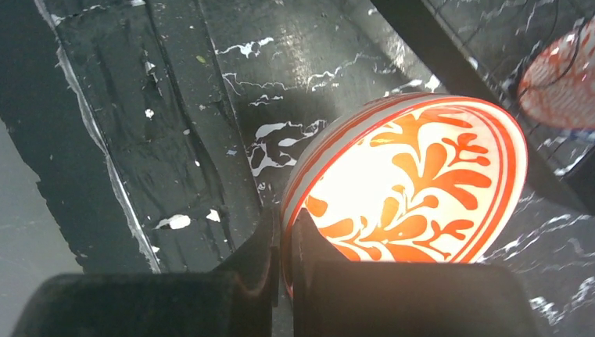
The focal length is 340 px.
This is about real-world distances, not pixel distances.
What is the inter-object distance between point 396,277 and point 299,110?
24.9 cm

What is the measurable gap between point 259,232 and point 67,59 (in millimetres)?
216

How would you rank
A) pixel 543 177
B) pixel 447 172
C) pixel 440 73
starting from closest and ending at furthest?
pixel 447 172
pixel 440 73
pixel 543 177

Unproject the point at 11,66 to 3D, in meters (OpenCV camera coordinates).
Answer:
(-0.194, -0.070, 0.225)

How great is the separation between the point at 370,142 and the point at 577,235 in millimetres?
361

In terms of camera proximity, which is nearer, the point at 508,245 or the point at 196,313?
the point at 196,313

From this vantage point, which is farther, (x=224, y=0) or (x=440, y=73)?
(x=440, y=73)

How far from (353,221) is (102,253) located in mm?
211

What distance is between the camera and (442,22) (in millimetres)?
282

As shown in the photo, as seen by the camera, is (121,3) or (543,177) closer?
(121,3)

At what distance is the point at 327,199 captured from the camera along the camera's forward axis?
174mm

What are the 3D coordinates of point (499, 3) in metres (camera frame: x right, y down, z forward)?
(0.172, -0.141, 0.288)

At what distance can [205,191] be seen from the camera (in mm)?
280

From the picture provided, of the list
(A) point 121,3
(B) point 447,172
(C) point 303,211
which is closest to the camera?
(C) point 303,211

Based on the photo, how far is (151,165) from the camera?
264mm

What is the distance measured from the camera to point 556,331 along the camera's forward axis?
16.18 inches

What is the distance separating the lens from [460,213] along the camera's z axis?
0.17 metres

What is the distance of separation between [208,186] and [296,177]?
0.17 meters

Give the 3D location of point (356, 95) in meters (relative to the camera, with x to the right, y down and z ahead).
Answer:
(0.049, -0.060, 0.283)

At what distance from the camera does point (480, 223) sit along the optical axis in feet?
0.56

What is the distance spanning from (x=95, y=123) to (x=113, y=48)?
57 millimetres

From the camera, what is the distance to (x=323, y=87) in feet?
0.90

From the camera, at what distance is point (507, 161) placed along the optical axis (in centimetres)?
15.0
